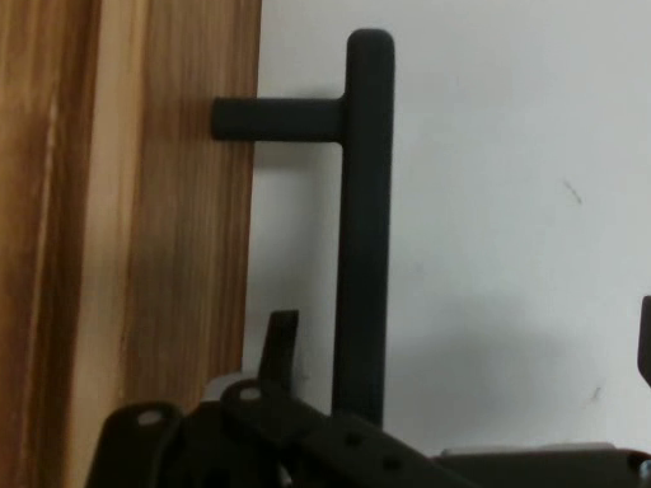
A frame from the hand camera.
Depth to the spot at pixel [289, 164], please. Say it as you would aloud. -> twenty-nine centimetres
So how far away from us is the spot at pixel [460, 220] in this picture? Say it as you would aloud. -> twenty-eight centimetres
Camera distance of the spot at pixel [323, 145]? Say it as you would aloud. -> twenty-nine centimetres
How far is it from the spot at pixel [150, 162] over to the spot at pixel [56, 137]? Say it as you would aloud. -> two centimetres
How far into the scene is the spot at pixel [150, 162], counting from the camera? Say it as you would aloud. -> eighteen centimetres
